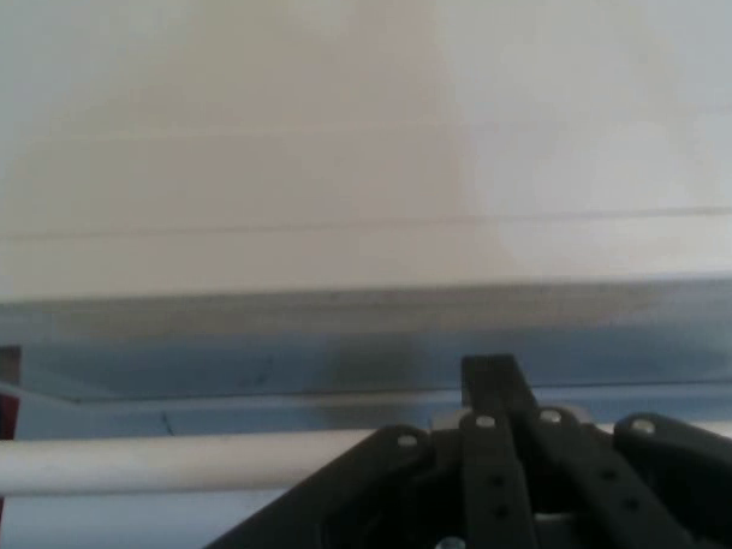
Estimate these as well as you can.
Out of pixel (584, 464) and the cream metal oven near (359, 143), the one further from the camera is the cream metal oven near (359, 143).
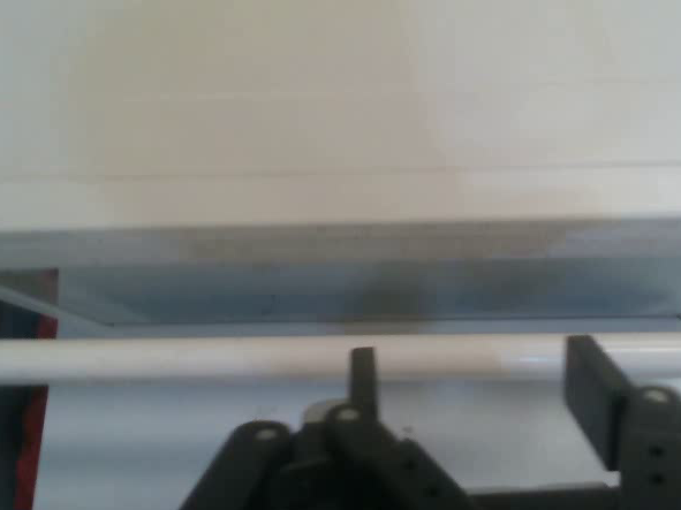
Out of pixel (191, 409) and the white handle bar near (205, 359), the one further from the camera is pixel (191, 409).
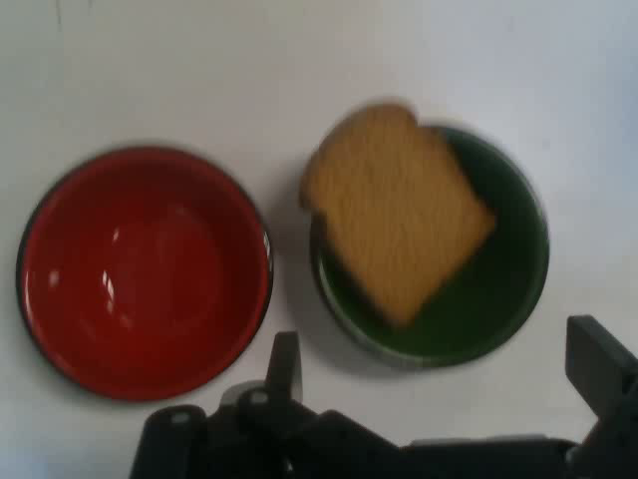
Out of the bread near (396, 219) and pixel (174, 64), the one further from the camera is pixel (174, 64).
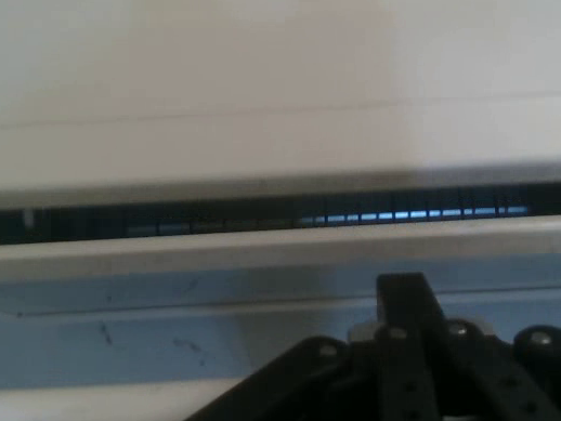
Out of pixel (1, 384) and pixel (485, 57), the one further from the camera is pixel (1, 384).
